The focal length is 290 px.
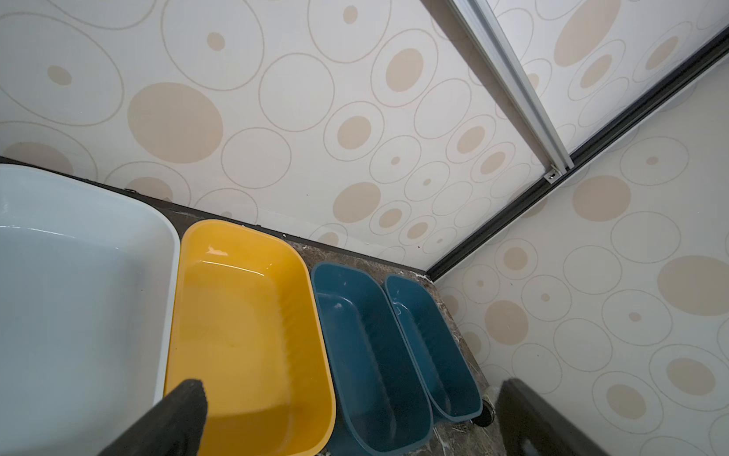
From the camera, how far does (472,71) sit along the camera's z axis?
1.558 feet

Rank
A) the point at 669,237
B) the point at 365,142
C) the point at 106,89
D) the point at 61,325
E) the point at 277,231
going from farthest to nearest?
the point at 669,237 → the point at 277,231 → the point at 365,142 → the point at 106,89 → the point at 61,325

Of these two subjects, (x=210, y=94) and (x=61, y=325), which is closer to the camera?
(x=61, y=325)

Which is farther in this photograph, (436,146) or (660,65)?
(660,65)

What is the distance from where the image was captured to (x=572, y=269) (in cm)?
72.1

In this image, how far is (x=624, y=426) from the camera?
61.4 centimetres

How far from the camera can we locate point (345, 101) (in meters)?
0.43

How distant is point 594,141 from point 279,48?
0.74 m

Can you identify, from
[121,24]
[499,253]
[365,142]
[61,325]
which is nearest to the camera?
[61,325]

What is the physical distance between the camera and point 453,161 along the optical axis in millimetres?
618

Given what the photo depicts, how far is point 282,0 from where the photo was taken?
317 mm

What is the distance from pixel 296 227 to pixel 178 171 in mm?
232

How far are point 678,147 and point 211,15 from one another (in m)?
0.88

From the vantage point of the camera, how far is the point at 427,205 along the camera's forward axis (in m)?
0.70

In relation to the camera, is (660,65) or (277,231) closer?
(277,231)

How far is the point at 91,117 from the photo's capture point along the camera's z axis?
319 mm

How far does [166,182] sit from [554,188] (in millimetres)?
849

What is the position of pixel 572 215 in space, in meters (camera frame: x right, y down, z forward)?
(0.502, -0.029, 0.740)

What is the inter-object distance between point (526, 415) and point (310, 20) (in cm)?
39.3

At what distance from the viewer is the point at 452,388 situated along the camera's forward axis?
547 millimetres

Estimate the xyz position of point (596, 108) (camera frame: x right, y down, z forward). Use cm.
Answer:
(49.1, -23.8, 65.1)

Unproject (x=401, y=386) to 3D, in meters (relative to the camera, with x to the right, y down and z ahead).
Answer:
(0.053, 0.220, 0.438)

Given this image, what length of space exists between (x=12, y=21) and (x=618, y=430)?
106.2 centimetres
